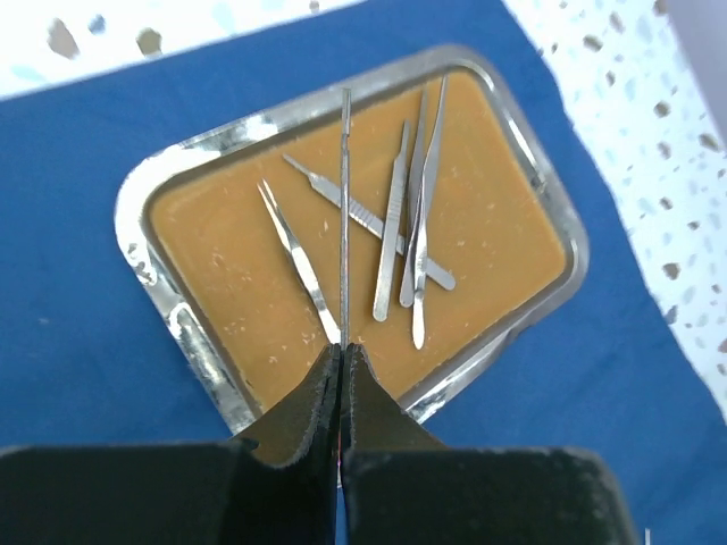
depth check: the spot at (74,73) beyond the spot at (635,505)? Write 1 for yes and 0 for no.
0
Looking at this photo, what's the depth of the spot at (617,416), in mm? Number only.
310
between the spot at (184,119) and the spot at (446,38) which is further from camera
spot at (446,38)
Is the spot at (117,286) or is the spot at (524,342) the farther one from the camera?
spot at (524,342)
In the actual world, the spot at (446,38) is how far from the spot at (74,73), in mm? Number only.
223
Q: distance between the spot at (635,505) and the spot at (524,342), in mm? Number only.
145
